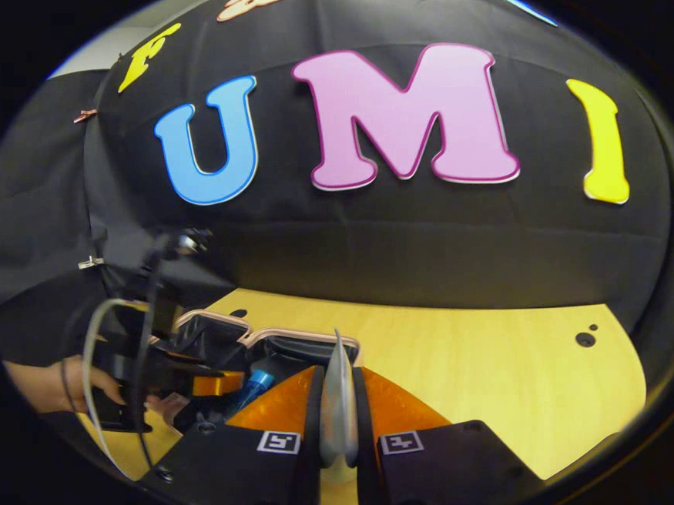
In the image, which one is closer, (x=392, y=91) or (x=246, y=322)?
(x=392, y=91)

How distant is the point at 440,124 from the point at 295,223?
354 mm

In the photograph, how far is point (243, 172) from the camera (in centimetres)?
46.1

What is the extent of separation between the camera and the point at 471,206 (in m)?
0.38

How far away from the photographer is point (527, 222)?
0.35 meters

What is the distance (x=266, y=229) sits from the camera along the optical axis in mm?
538

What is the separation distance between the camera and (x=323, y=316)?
586mm

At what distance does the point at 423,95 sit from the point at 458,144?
0.11 meters

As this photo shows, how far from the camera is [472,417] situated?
24.1cm

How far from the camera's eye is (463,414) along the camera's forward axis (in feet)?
0.83

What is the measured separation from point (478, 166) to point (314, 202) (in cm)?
30.9

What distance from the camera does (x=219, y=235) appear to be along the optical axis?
23.24 inches

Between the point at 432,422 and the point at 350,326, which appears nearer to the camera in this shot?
the point at 432,422

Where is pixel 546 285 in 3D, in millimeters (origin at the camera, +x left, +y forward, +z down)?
(-470, 397, 77)

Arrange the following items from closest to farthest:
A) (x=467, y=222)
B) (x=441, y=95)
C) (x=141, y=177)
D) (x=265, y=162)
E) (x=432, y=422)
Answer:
(x=432, y=422) → (x=441, y=95) → (x=467, y=222) → (x=265, y=162) → (x=141, y=177)

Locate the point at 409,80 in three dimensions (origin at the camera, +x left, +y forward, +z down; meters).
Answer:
(-0.118, 0.295, -0.322)

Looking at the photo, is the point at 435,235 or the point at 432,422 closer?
the point at 432,422

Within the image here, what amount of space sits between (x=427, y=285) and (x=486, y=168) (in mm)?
301

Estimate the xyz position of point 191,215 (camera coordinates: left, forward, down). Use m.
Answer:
(0.384, 0.564, -0.116)

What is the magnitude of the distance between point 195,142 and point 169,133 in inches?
3.85

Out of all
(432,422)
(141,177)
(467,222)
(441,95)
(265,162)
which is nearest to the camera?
(432,422)

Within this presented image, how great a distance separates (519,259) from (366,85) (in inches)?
18.30

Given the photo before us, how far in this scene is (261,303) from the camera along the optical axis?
66.4 cm
